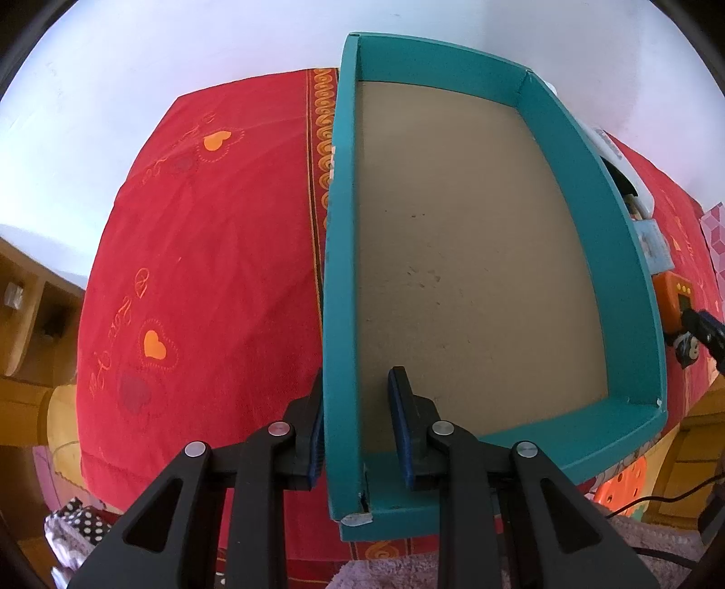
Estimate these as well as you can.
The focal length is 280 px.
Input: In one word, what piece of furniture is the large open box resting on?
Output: Table
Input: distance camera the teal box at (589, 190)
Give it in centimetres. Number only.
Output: 14.2
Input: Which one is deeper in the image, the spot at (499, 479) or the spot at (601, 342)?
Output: spot at (601, 342)
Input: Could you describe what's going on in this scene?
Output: A black two-fingered gripper is reaching over one wall of a large, empty teal box with a brownish-grey base. The box sits on a table covered with a red cloth decorated with golden hearts. A few small items, including an orange one, are gathered along the right side.
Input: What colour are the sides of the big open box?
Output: The sides of the box are teal.
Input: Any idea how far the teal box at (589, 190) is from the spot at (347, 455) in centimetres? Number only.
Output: 22.4
